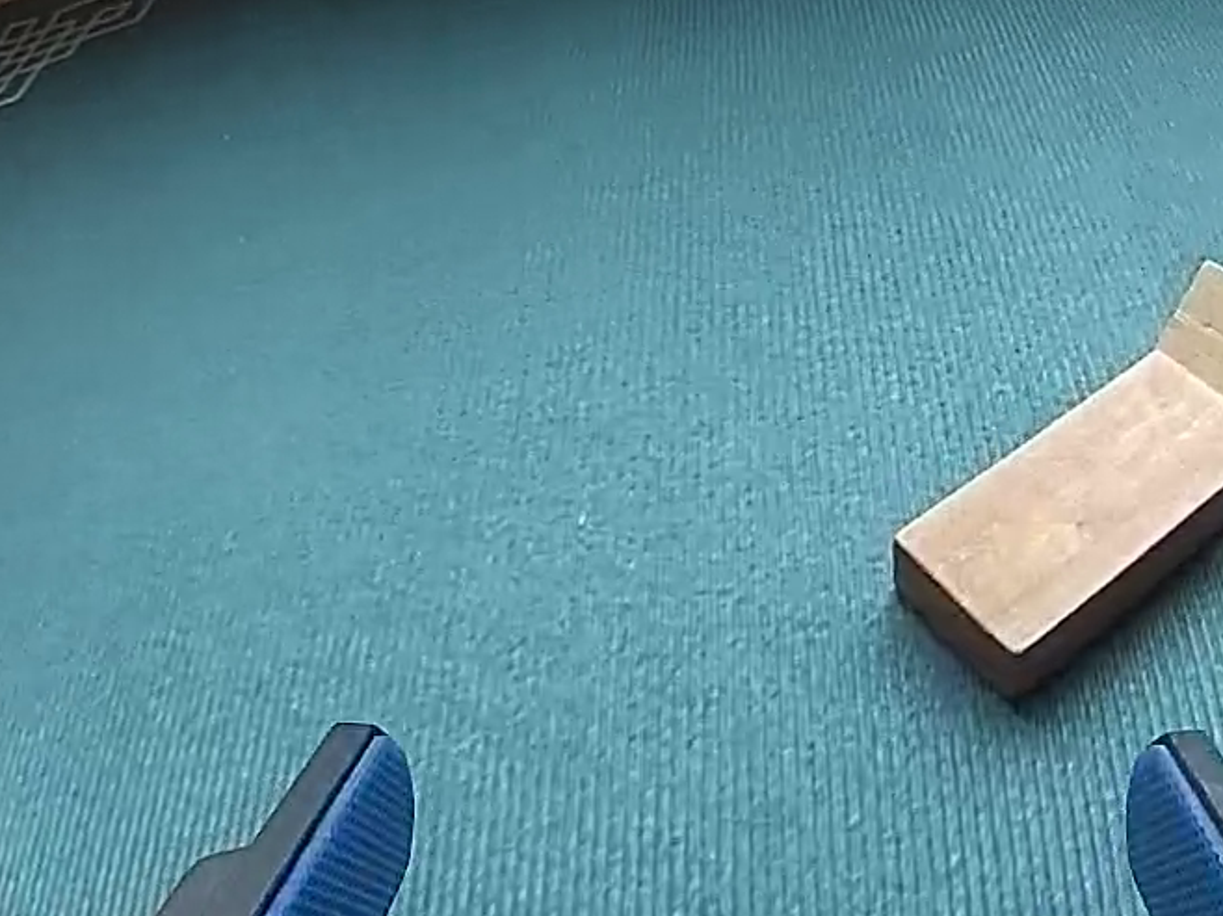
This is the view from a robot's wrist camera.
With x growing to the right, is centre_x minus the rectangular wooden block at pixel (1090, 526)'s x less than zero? yes
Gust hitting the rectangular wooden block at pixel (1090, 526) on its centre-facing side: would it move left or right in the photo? right
